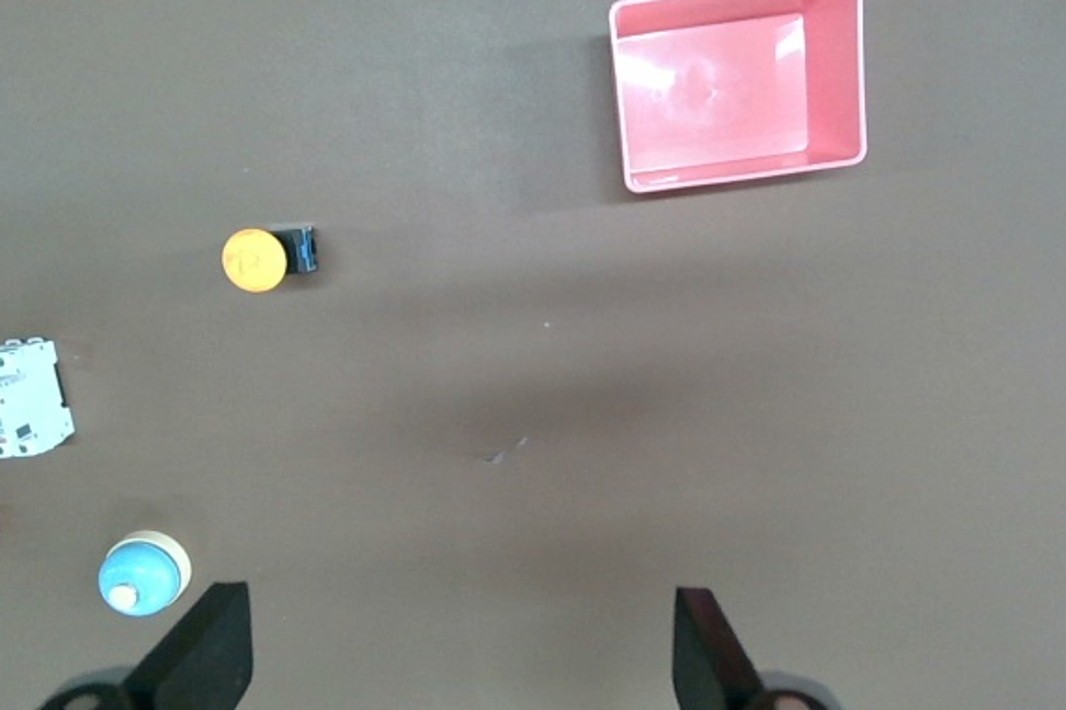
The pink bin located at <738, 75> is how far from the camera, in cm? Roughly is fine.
~48 cm.
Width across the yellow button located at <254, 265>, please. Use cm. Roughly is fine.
~4 cm.
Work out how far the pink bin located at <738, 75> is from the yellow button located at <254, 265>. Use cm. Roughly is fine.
~34 cm.
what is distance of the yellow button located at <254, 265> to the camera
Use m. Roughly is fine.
~0.44 m.
